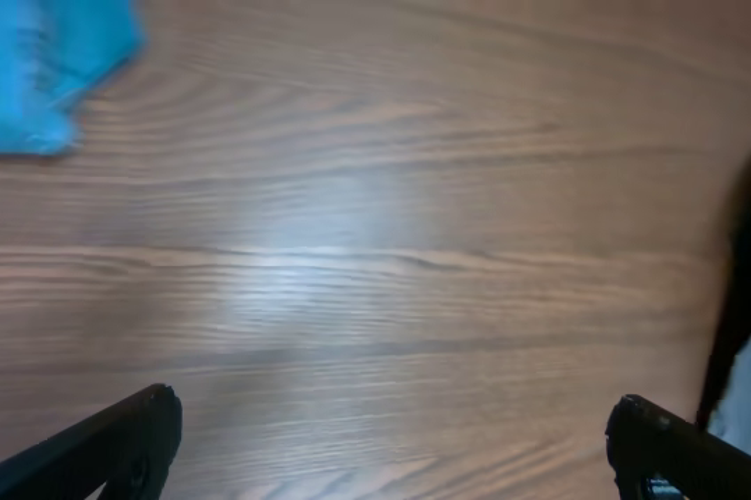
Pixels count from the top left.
What translation of the gripper, in its own frame, lands the fingertips on the cloth near (x=38, y=48)?
Answer:
19.6cm to the left, 6.4cm up and 19.6cm forward, gripper frame.
